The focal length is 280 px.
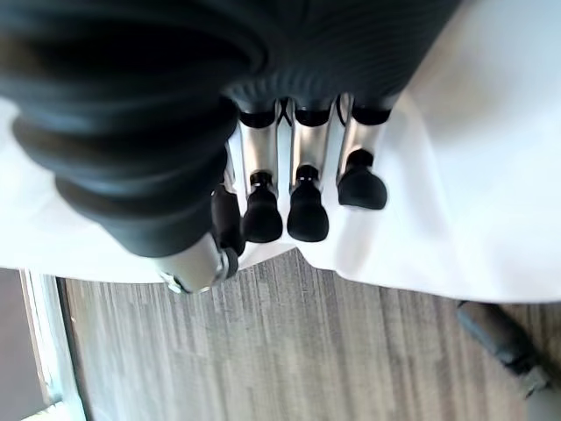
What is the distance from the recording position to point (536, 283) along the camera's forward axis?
0.181m

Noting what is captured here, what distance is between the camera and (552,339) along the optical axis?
0.466 m

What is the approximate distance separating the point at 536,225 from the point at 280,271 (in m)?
0.618

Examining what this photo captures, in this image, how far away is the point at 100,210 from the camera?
0.221 ft

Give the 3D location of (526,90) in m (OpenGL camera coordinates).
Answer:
(0.124, 0.064, -0.131)

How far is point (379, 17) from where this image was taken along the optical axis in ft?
0.198

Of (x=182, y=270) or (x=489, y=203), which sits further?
(x=489, y=203)

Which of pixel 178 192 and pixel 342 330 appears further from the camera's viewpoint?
pixel 342 330

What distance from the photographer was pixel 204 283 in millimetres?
102

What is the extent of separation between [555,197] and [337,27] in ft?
0.558

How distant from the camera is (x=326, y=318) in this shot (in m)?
0.698

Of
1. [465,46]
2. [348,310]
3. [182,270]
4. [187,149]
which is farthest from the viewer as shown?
[348,310]

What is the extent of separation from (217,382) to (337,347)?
0.478m

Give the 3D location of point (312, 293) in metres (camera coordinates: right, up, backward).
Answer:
(0.116, -0.178, -0.709)

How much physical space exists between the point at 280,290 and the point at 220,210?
668 mm

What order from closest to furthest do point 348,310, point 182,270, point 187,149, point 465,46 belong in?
1. point 187,149
2. point 182,270
3. point 465,46
4. point 348,310

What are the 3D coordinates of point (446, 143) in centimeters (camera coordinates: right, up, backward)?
(10.4, 4.7, -16.2)

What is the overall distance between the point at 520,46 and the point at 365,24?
11.8 centimetres

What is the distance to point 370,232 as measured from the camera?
0.713ft

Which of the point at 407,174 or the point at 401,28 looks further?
the point at 407,174

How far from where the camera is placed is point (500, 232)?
0.173 metres

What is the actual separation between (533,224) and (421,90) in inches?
4.06

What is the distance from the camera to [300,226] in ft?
0.405
